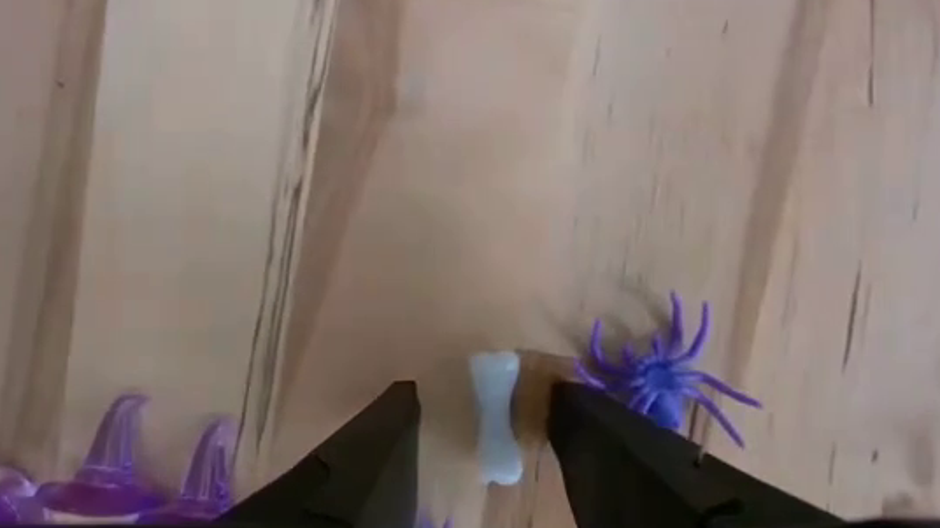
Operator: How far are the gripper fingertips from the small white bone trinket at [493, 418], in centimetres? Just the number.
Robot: 0.3
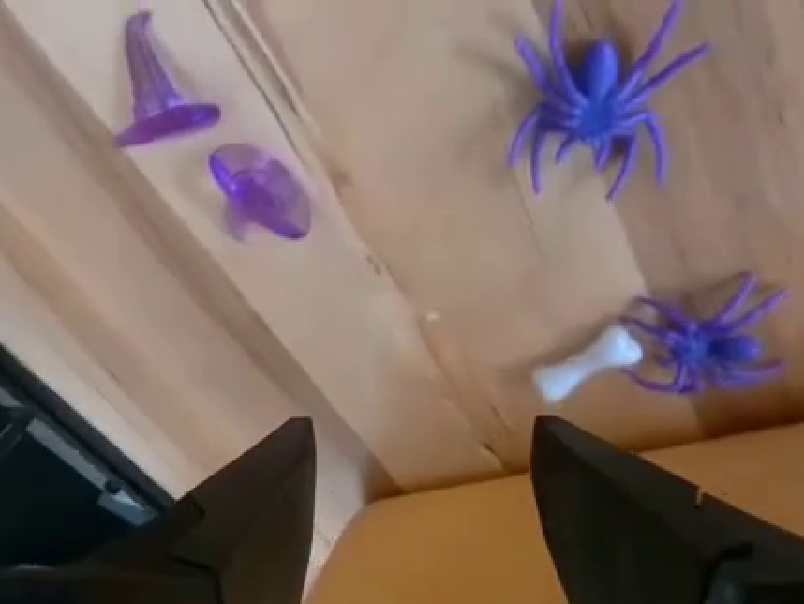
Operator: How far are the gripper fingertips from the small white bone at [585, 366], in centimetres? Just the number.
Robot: 5.0
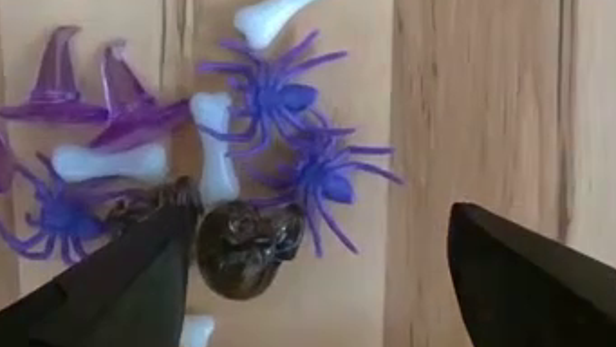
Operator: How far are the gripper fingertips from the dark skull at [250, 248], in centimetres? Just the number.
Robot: 2.4
